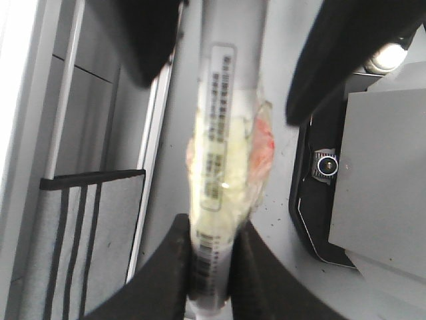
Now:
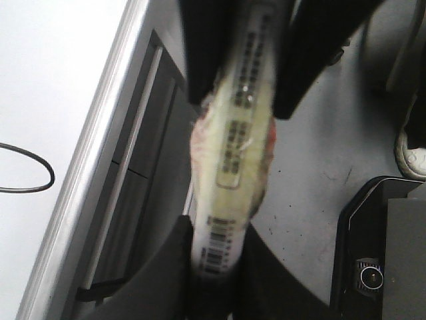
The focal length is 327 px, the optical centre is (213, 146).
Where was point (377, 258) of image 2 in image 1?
[333, 148]
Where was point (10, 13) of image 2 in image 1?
out of view
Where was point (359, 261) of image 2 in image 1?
[318, 152]
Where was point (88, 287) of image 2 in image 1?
[50, 178]
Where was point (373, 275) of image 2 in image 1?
[329, 163]
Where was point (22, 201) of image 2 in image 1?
out of view
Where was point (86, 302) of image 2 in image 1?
[51, 190]
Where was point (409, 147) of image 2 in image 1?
hidden
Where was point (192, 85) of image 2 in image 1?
moved
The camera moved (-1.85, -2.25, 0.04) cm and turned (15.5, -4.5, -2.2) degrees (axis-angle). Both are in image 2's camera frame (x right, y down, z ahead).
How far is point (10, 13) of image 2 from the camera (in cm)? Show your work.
Same point in image 1: out of view, so can't triangulate
Depth by eye ~ 22.1 cm
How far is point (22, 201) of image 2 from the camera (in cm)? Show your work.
Same point in image 1: out of view, so can't triangulate
Depth by eye ~ 22.6 cm
